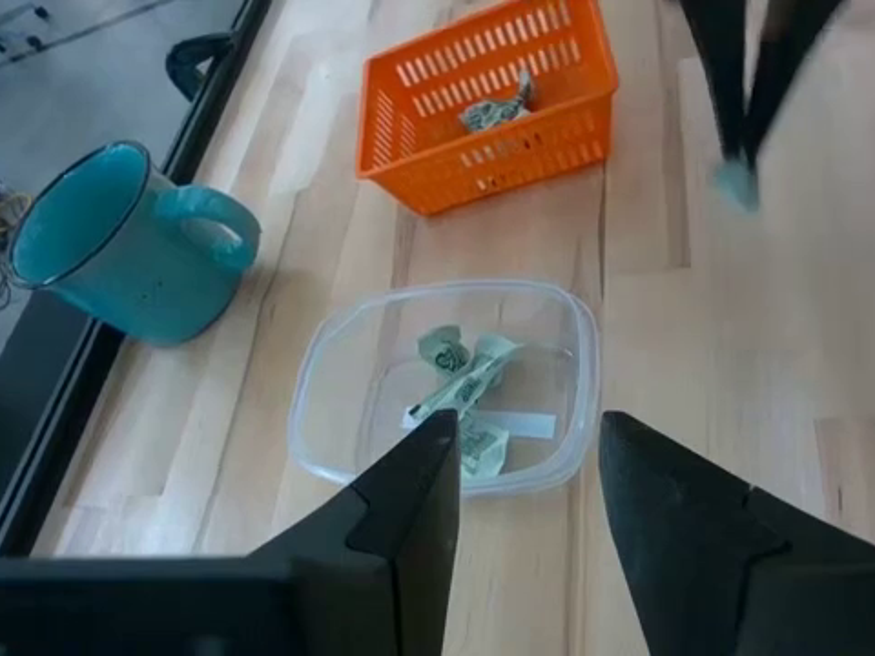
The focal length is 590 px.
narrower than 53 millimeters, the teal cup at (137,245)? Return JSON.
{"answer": false}
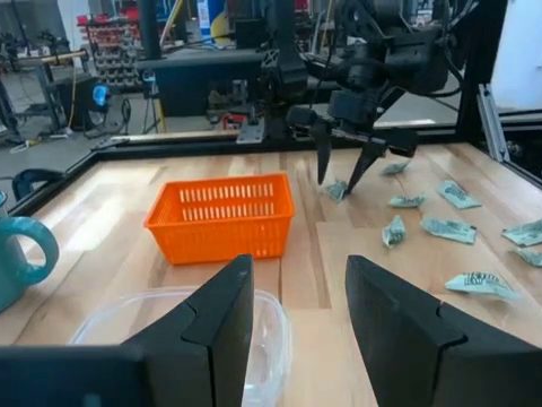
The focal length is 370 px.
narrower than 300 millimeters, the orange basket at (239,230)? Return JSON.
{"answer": true}
